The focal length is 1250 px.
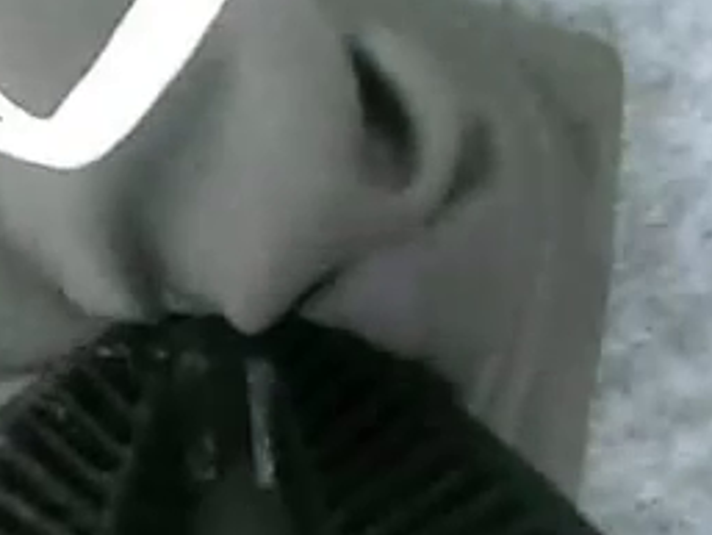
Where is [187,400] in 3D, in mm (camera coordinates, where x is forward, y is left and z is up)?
(120, 16, -13)

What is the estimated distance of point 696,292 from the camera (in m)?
0.124

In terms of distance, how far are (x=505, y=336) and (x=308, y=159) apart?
0.028 m

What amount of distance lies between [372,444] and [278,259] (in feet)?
0.064

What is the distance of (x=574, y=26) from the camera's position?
0.110 meters

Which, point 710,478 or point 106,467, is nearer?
point 106,467

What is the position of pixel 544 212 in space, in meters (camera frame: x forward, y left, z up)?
(0.117, -0.017, 0.005)

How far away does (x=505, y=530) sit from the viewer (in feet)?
0.322

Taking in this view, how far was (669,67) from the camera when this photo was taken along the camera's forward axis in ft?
0.367

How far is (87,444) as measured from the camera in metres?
0.107

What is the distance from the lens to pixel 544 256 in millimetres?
119

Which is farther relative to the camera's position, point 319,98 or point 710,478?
point 710,478

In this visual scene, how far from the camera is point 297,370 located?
0.386 feet

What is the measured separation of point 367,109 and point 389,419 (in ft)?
0.089

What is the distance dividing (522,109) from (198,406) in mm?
42

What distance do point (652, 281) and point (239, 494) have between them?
1.81 inches

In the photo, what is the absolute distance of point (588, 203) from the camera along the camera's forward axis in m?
0.118

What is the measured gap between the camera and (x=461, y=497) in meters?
0.102

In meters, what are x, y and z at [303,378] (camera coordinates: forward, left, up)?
(0.117, 0.005, -0.010)
